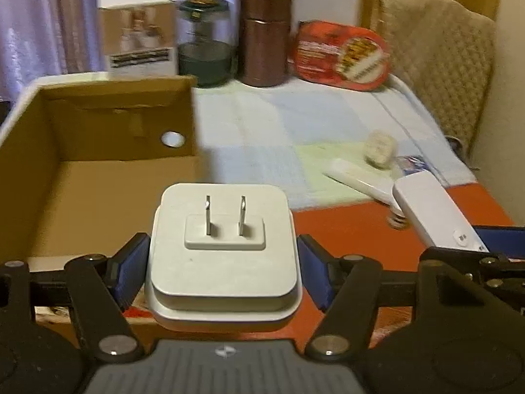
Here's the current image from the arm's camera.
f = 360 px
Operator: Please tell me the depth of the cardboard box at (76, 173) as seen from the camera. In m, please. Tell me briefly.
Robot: About 0.482 m from the camera.
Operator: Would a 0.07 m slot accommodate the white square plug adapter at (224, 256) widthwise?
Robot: Yes
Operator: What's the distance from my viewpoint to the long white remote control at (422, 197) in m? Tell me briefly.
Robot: Somewhere near 0.198 m.
